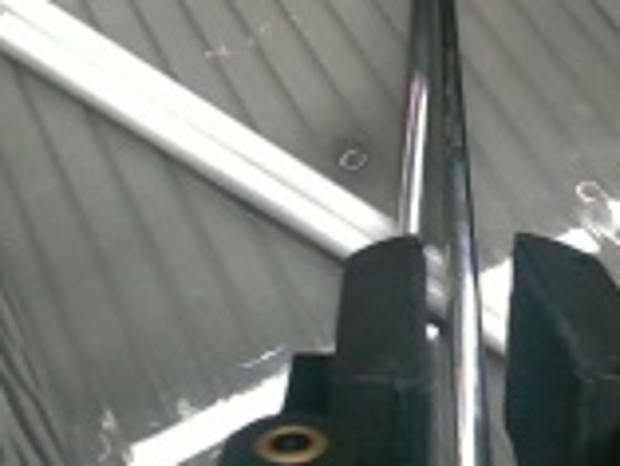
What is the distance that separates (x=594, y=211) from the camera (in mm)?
181

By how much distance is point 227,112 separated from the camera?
19.6cm

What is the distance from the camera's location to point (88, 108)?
0.198 meters

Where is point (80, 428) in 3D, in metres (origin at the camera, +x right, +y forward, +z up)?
(-0.043, 0.165, -0.037)

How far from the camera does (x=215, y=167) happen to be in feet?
0.601

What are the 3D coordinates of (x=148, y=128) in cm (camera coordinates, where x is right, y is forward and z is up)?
(-3.4, 18.9, 2.2)

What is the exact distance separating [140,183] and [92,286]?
0.081 feet

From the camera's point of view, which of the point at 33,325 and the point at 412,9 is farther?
the point at 412,9

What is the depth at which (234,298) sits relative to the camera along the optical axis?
17.6 centimetres

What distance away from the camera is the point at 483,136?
0.624 ft

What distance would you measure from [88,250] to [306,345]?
0.163 ft

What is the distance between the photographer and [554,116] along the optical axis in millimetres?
192

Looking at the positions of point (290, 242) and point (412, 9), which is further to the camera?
point (412, 9)

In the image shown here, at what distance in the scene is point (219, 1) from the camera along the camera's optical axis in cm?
21.0

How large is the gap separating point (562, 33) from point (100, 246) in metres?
0.117
